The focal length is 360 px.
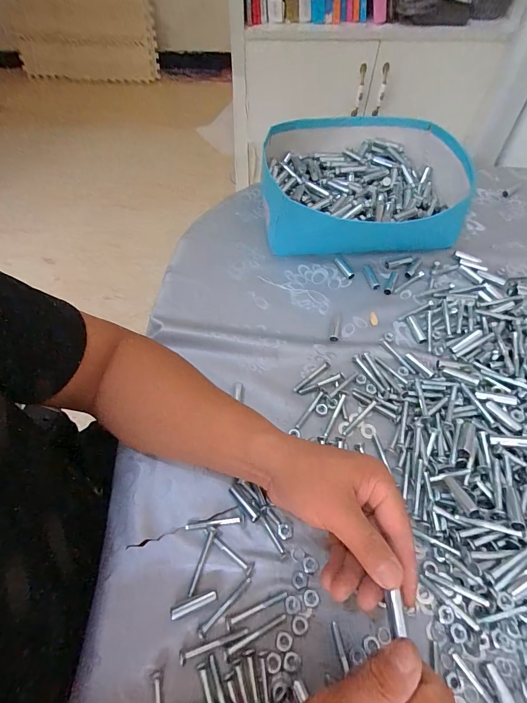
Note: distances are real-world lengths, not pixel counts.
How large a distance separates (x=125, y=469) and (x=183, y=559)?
10.6 cm

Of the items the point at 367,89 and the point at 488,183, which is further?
the point at 367,89

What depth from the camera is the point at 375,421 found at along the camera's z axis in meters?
0.398

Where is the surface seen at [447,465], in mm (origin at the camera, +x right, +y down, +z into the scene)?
(184, 114, 361)

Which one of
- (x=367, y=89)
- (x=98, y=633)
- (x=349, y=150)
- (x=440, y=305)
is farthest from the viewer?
(x=367, y=89)

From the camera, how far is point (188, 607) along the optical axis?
0.984ft

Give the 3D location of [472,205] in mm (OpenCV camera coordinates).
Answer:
(351, -245, 603)

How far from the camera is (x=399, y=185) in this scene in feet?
1.856

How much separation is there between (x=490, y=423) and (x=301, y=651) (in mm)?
283

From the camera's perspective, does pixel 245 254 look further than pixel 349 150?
No

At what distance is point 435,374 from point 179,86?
8.359 feet

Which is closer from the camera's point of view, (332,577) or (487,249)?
(332,577)

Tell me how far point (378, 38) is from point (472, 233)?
0.728m

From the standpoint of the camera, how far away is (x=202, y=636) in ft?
0.961

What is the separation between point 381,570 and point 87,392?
0.947ft

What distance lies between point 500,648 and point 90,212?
206.2 cm

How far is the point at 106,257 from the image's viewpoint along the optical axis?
1630 millimetres

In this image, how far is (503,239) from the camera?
0.563 metres

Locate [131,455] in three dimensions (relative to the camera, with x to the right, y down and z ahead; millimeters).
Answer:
(-140, 109, 378)

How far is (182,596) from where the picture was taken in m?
0.315

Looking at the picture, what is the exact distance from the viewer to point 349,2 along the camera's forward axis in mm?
916

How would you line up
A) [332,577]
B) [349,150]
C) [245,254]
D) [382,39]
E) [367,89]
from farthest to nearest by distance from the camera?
[367,89]
[382,39]
[349,150]
[245,254]
[332,577]

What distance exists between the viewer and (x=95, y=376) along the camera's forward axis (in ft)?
1.108
